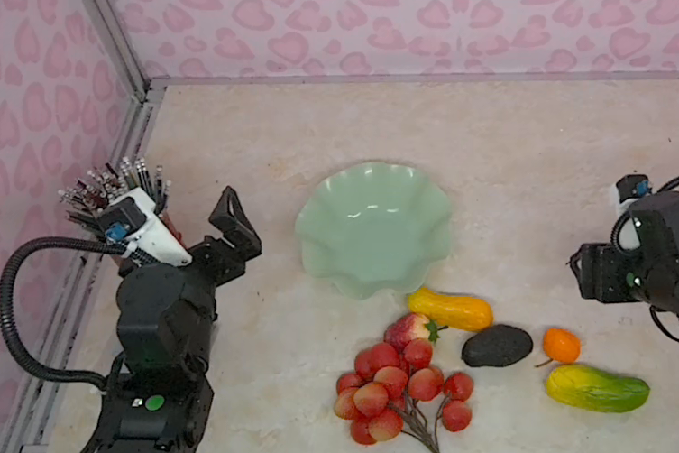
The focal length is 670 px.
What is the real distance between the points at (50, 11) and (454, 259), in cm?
70.6
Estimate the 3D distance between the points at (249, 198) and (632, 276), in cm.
61.3
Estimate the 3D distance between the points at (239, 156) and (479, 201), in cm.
41.1
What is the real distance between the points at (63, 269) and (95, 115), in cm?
26.0
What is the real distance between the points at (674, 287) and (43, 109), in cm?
89.6
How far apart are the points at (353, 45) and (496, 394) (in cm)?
64.2
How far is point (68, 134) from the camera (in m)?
1.063
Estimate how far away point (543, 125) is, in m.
1.161
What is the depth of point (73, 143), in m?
1.076
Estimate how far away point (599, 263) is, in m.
0.774
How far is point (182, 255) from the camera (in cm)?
68.2
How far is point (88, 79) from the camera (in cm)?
112.2
